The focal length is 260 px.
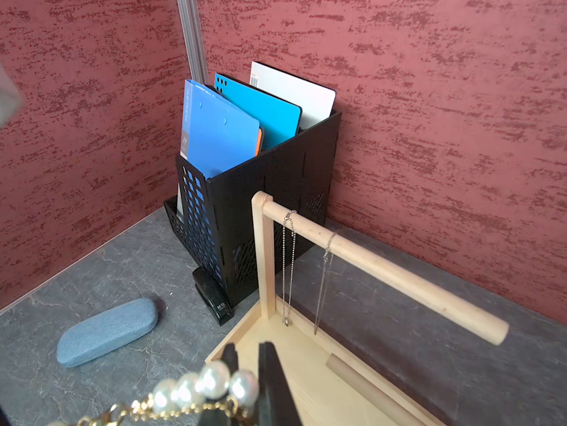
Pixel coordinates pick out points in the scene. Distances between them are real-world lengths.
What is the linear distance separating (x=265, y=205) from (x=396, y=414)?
22.4 cm

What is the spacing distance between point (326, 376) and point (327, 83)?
1.539ft

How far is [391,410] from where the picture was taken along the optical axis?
10.05 inches

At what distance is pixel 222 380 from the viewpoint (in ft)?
0.236

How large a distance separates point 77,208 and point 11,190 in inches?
4.95

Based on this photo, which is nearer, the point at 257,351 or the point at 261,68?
the point at 257,351

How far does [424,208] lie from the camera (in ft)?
1.722

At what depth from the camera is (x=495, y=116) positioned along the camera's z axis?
1.298 feet

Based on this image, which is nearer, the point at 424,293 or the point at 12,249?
the point at 424,293

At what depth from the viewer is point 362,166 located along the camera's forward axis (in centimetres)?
55.3

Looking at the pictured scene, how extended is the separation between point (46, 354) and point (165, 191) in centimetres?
45.3

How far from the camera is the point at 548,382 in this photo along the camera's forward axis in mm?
421

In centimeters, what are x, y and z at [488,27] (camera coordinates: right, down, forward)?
(24.7, -21.2, 35.3)

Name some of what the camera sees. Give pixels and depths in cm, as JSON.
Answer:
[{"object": "blue-grey case", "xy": [107, 332], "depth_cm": 38.8}, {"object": "crossbar", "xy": [384, 266], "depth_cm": 24.5}, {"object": "black file rack", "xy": [276, 178], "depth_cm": 37.7}]

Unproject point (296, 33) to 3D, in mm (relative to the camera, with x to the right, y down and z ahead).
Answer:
(20, -312, 488)

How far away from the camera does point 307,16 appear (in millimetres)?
463

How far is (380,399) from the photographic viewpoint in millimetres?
260
